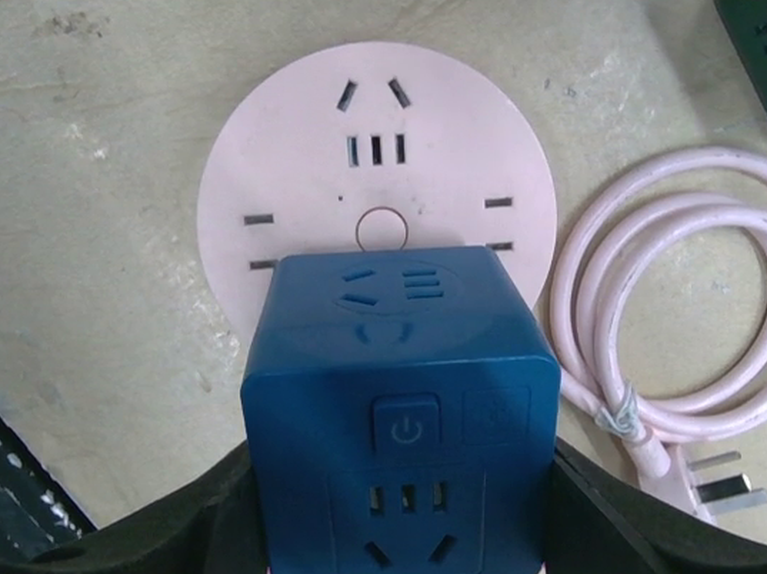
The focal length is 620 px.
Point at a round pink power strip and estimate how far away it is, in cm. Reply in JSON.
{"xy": [376, 154], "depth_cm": 16.7}
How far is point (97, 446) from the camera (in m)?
0.218
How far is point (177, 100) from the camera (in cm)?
18.3
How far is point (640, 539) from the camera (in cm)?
9.2
